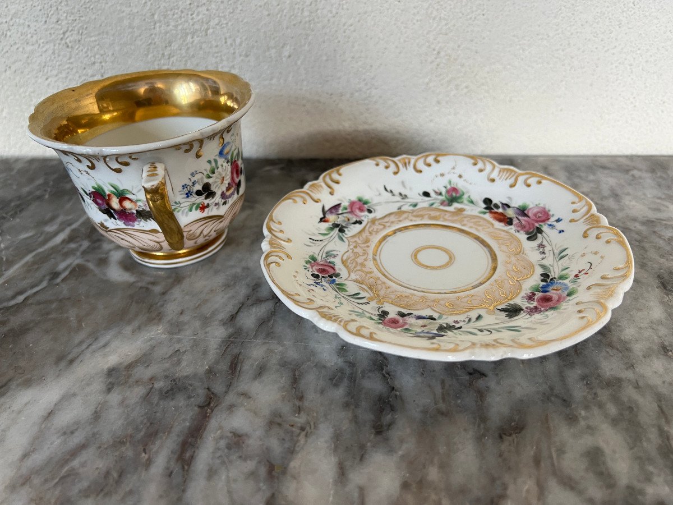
Prompt: How long is the porcelain saucer, measured along its longest visible side in inches?
Response: Around 6.9 in, longest side.

Prompt: How long is the cup rim, measured along its longest visible side in inches?
Response: Around 3.6 in, longest side.

Prompt: For the porcelain saucer and the cup rim, which is farther from the camera?
Response: I think the porcelain saucer.

Prompt: Between the cup foot seen at (180,255) and the cup rim seen at (136,147), how far is it in inches?
Response: 3.0 in

